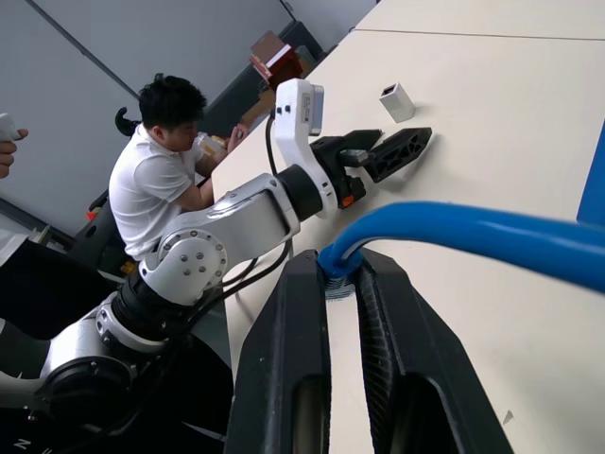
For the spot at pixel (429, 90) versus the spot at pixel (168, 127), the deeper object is the spot at pixel (168, 127).
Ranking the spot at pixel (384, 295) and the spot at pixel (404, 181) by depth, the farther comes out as the spot at pixel (404, 181).
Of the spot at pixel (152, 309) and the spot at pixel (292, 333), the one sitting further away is the spot at pixel (152, 309).
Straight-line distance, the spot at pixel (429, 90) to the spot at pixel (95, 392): 0.413 m.
